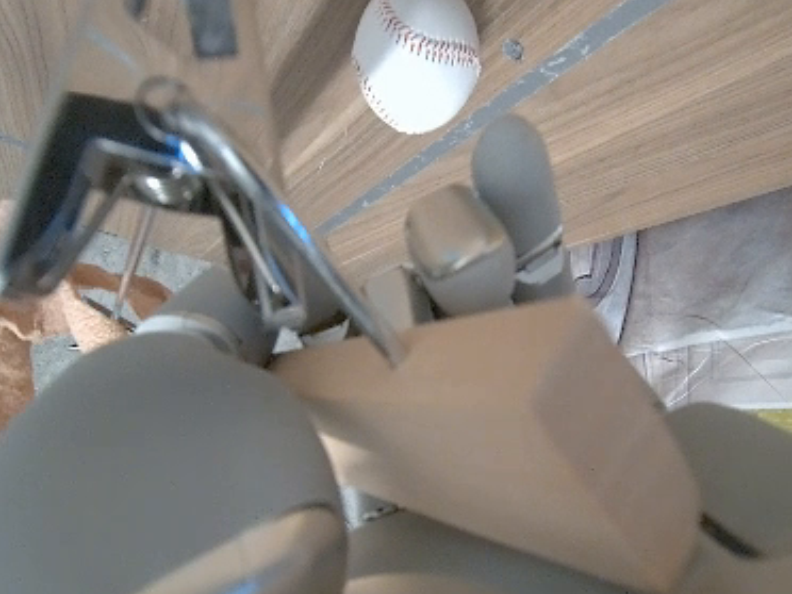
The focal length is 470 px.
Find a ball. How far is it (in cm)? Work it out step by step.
Location: (418, 50)
Opposite edges: (359, 68), (477, 34)
Span in pixels = sqrt((477 - 359)**2 + (68 - 34)**2) = 123 px
Physical span ~ 6.6 cm
Depth = focal length * physical span / span in pixels = 470 * 6.6 / 123 = 25.2 cm
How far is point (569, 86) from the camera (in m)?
0.334
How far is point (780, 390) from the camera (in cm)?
41.5
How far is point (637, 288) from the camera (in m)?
0.548
